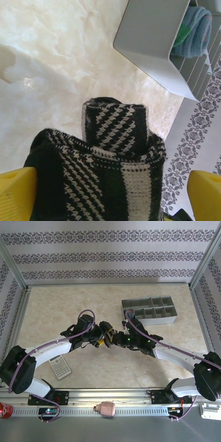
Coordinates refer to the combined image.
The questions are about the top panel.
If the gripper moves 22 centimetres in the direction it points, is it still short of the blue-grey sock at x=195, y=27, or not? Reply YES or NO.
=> NO
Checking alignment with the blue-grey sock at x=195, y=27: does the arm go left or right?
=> Right
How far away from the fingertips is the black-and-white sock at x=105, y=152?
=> 2.5 centimetres
